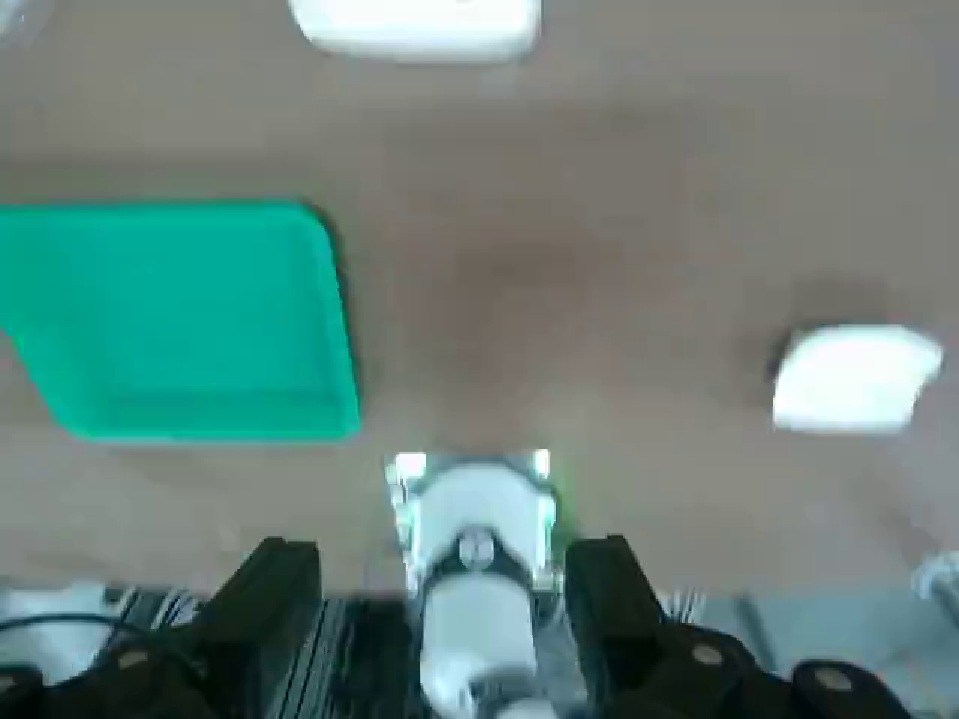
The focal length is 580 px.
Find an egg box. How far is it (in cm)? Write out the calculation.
Location: (415, 23)
Edge pixels: (301, 32), (540, 32)
Span in the image = 540 - 301 = 239 px
Physical span: about 17.1 cm
Distance from the camera = focal length * physical span / span in the image = 580 * 17.1 / 239 = 41.5 cm
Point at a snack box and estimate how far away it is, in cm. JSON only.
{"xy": [854, 375], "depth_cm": 56.4}
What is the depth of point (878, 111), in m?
0.463
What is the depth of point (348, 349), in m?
0.577
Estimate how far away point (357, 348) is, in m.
0.597
